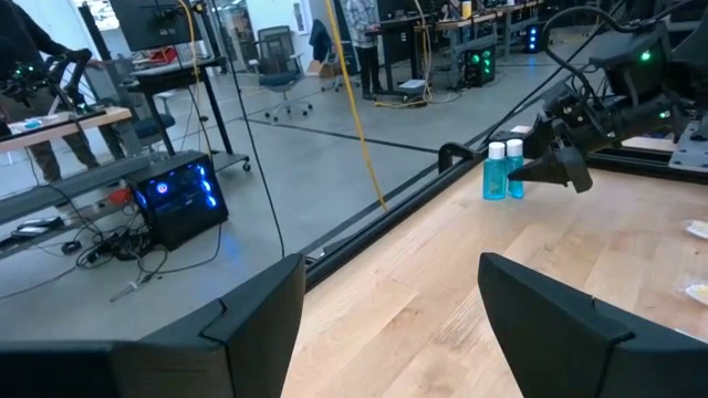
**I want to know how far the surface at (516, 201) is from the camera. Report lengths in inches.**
around 22 inches

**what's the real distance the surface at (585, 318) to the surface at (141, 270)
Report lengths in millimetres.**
around 2517 millimetres

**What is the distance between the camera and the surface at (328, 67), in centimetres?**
around 589 centimetres

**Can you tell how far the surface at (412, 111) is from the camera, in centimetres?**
around 429 centimetres

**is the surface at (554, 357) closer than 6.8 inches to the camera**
yes

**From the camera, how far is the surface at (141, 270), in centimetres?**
around 215 centimetres

